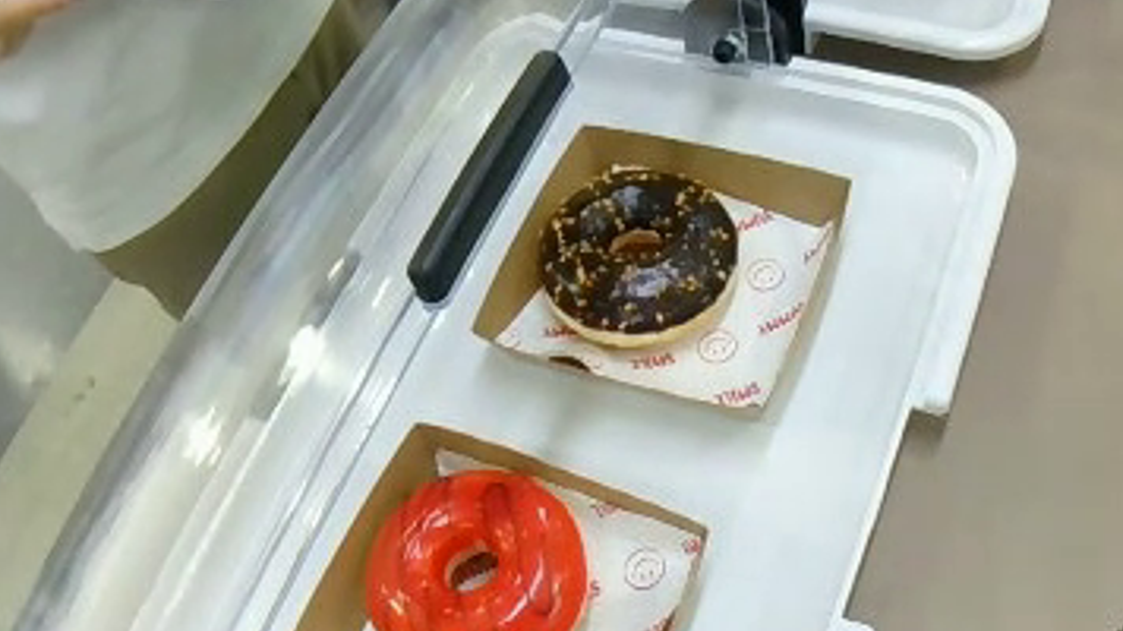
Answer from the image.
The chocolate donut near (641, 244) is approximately nine centimetres in width.
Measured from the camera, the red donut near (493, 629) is forty-three centimetres away.
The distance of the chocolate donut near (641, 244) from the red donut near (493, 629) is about nineteen centimetres.
